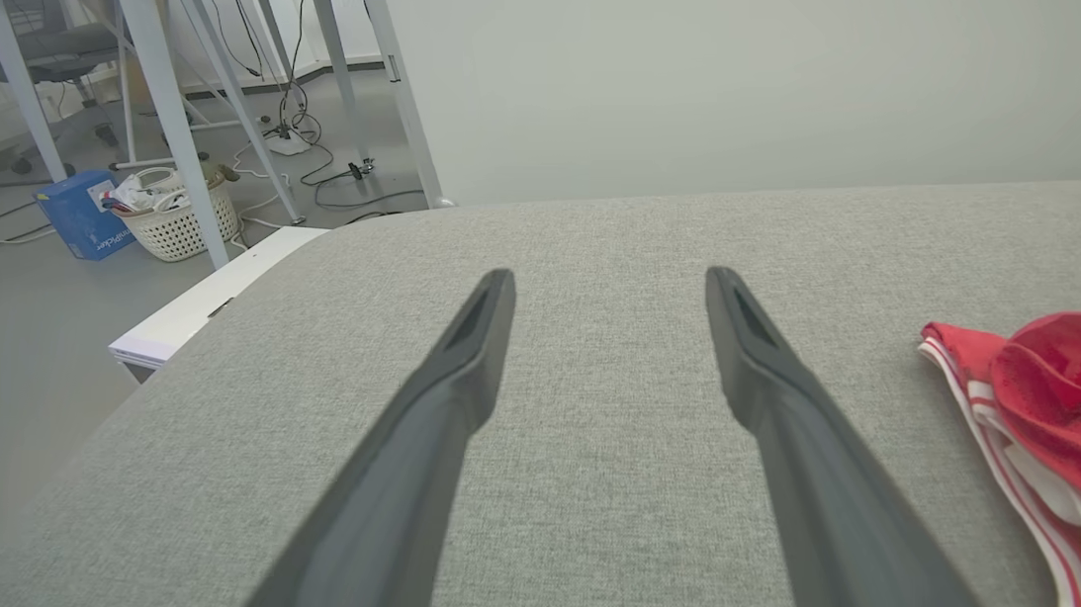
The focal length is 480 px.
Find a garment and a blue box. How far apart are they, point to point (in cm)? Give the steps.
Garment: pixel (1071, 385), depth ~ 17.0 cm
Blue box: pixel (91, 229), depth ~ 131.5 cm
Difference in the image plane ~ 160.7 cm
Depth difference = 131.5 - 17.0 = 114.5 cm
Total distance = sqrt(difference in the image plane**2 + depth difference**2) = sqrt(160.7**2 + 114.5**2) = 197.3 cm
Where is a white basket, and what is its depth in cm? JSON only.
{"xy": [166, 229], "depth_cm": 120.2}
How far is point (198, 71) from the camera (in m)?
2.536
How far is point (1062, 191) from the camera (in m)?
0.384
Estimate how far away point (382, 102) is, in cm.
228.2
